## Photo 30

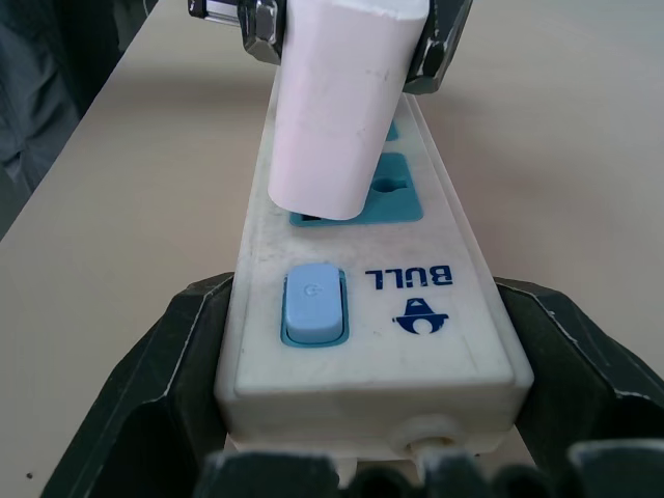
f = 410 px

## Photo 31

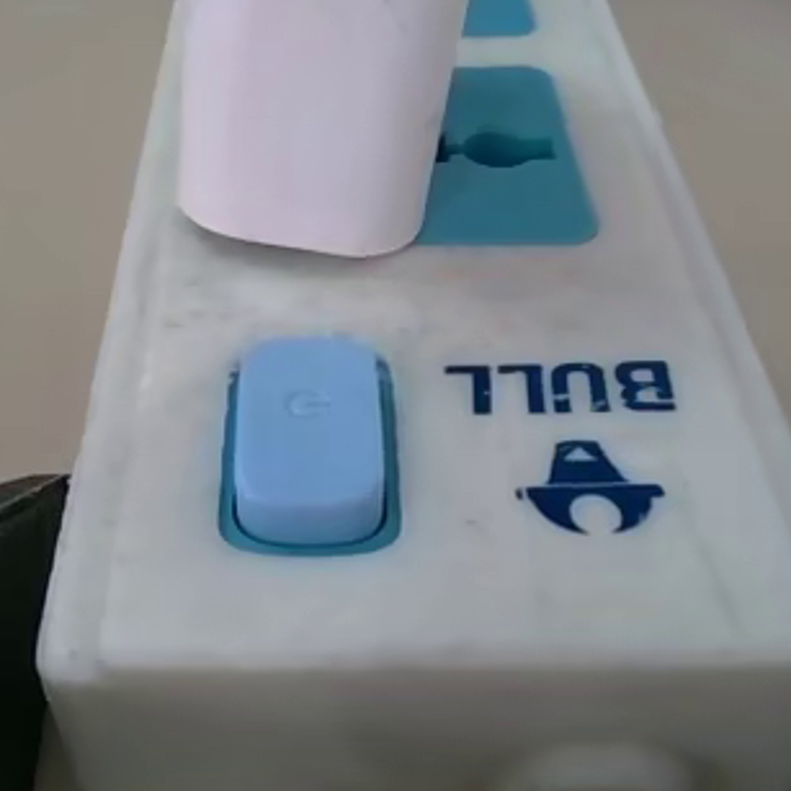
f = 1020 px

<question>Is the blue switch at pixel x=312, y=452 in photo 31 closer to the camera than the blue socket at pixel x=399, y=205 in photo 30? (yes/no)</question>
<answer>yes</answer>
